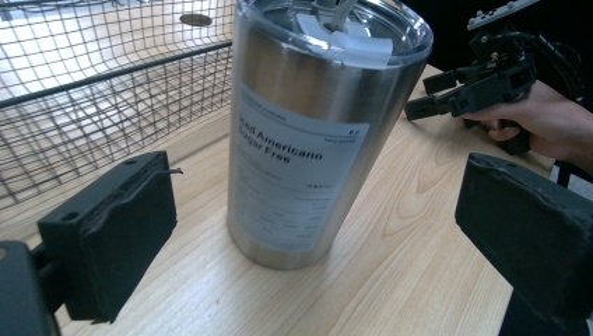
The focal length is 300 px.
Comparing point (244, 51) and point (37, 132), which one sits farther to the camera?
point (37, 132)

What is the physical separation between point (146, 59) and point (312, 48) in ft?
1.106

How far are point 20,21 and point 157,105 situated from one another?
0.242m

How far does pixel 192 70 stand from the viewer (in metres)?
0.369

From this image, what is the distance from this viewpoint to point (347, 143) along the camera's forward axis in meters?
0.133

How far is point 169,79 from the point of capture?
350 mm

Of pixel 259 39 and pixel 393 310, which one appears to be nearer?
pixel 259 39

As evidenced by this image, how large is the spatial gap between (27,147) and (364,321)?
0.298 meters

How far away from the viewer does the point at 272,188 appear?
15.7 centimetres

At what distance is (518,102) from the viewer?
0.321m

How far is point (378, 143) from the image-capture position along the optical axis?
0.145 metres

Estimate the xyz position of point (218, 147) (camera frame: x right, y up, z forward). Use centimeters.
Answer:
(-7.4, 2.0, 28.8)

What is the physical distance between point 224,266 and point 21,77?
0.976 feet

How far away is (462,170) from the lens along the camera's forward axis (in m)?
0.327

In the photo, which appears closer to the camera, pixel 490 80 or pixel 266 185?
pixel 266 185

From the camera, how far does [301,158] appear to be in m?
0.138

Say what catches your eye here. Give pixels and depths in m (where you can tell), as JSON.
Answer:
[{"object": "tumbler", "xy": [308, 133], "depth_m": 0.128}, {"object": "wire basket", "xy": [86, 91]}]

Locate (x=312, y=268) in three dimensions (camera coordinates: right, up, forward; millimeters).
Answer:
(12, -72, 221)
